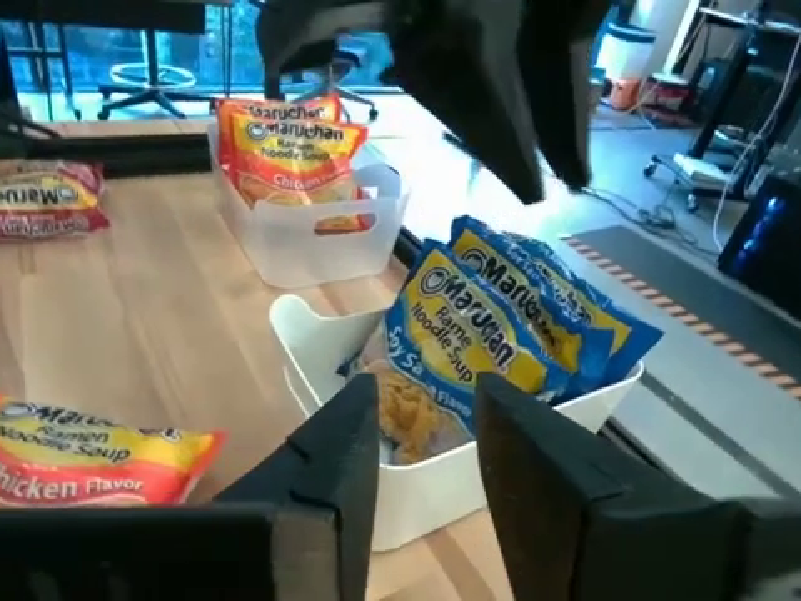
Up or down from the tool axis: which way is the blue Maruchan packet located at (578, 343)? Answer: Down.
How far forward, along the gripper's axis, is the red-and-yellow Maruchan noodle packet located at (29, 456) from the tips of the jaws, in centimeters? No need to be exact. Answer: 11 cm.
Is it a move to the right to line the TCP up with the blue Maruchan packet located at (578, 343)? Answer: Yep.
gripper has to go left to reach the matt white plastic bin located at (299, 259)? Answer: Yep.
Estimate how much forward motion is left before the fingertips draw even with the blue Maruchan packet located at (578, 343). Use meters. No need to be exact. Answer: 0.16 m.
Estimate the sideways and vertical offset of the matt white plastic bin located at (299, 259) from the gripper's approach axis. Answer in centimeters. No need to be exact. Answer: 8 cm left and 7 cm down.
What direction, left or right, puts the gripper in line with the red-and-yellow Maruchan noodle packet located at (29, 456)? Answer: Left.
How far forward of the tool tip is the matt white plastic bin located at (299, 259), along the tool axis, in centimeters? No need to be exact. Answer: 34 cm.
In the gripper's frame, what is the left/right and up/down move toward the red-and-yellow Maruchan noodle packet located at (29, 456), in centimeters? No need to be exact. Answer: 17 cm left and 10 cm down.
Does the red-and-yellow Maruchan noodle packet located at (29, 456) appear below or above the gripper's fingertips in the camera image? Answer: Below.
